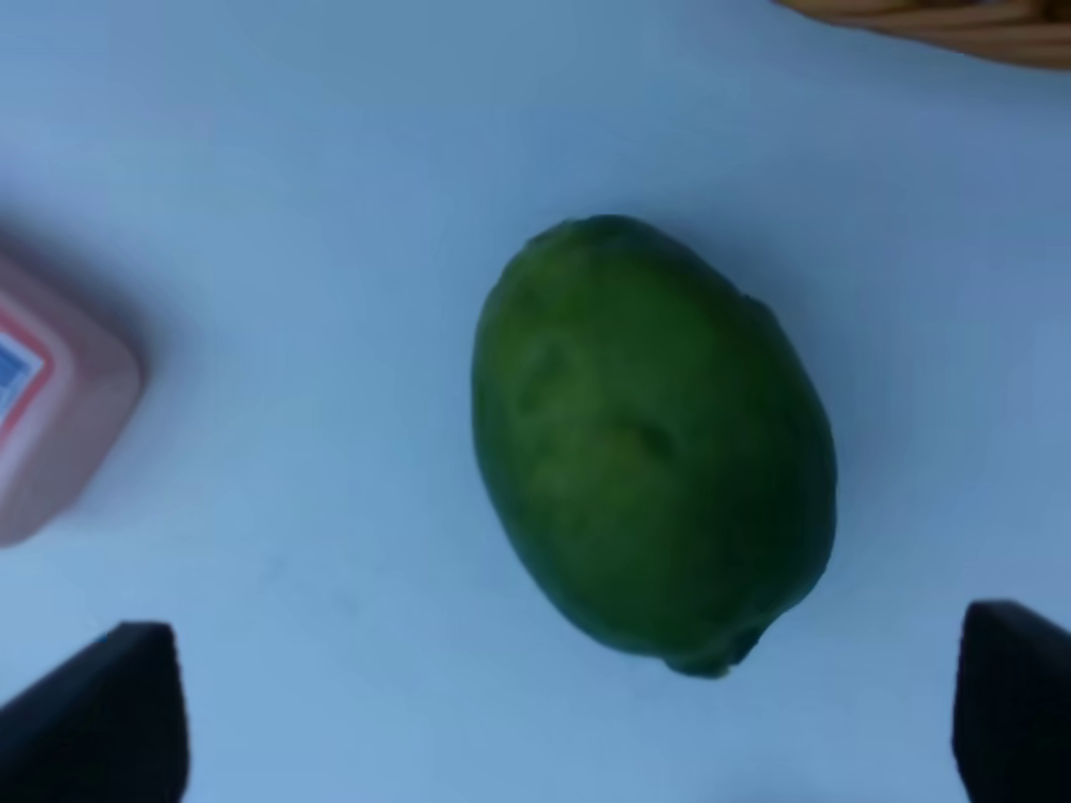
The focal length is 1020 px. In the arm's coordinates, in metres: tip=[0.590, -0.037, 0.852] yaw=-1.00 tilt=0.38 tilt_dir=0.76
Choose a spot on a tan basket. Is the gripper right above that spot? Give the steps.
Tan basket: pixel (1016, 32)
Going straight down, the gripper lands at: (567, 571)
Offset right in the picture ≈ 0.074 m
Offset up in the picture ≈ 0.091 m
Picture right, in the arm's axes = (cos(yaw), sin(yaw)) = (cos(-1.00), sin(-1.00)) = (0.540, -0.841)
Picture up, in the arm's axes = (-sin(yaw), cos(yaw)) = (0.841, 0.540)
Move = offset right · picture right + offset up · picture up = 0.074 · (0.540, -0.841) + 0.091 · (0.841, 0.540) = (0.116, -0.013) m
New position = tip + move = (0.590, -0.037) + (0.116, -0.013) = (0.706, -0.050) m
Distance to move = √(0.116² + (-0.013)²) = 0.117 m
Lined up (within 0.02 m)? 0.117 ≥ 0.02, so no
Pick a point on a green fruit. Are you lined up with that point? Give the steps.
Green fruit: pixel (656, 459)
Going straight down, the gripper lands at: (567, 571)
Offset right in the picture ≈ 0.014 m
Offset up in the picture ≈ 0.020 m
Picture right, in the arm's axes = (cos(yaw), sin(yaw)) = (cos(-1.00), sin(-1.00)) = (0.540, -0.841)
Picture up, in the arm's axes = (-sin(yaw), cos(yaw)) = (0.841, 0.540)
Move = offset right · picture right + offset up · picture up = 0.014 · (0.540, -0.841) + 0.020 · (0.841, 0.540) = (0.024, -0.001) m
New position = tip + move = (0.590, -0.037) + (0.024, -0.001) = (0.614, -0.038) m
Distance to move = √(0.024² + (-0.001)²) = 0.024 m
Lined up (within 0.02 m)? 0.024 ≥ 0.02, so no
